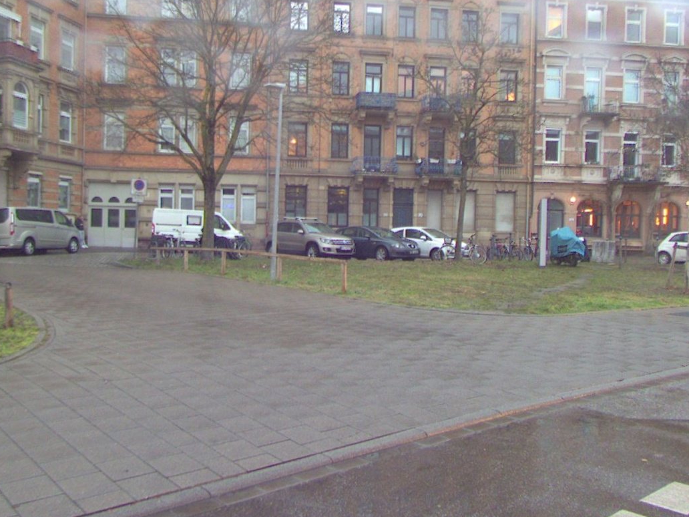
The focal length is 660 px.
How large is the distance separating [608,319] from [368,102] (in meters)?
28.1

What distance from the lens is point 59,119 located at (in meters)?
33.2

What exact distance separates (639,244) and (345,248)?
25577mm

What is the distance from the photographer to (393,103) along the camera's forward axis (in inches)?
1501

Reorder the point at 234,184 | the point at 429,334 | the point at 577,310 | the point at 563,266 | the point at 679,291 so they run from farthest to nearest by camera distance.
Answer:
the point at 234,184, the point at 563,266, the point at 679,291, the point at 577,310, the point at 429,334

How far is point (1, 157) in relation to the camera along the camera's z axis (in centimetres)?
2818

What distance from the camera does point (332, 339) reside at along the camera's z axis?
8343mm

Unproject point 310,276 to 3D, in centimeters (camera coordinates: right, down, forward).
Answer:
(-94, 46, 1735)

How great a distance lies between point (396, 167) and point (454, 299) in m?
26.2

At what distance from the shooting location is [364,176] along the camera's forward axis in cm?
3829

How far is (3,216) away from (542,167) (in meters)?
30.4

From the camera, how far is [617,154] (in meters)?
42.3

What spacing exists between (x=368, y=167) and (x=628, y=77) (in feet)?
56.3

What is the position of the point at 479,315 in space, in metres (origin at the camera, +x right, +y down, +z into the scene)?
(2.16, 0.88, 11.15)

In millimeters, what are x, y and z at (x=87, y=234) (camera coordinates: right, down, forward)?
(-14360, -1258, 35728)

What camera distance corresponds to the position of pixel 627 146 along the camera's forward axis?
42.3m

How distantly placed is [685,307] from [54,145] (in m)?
29.7

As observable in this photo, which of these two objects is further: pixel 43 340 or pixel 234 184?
pixel 234 184

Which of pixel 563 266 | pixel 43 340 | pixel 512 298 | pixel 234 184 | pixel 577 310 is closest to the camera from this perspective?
pixel 43 340

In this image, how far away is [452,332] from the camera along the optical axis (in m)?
9.42

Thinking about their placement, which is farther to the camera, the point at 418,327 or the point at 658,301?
the point at 658,301

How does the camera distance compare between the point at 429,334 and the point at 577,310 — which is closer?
the point at 429,334

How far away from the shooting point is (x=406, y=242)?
2566 centimetres
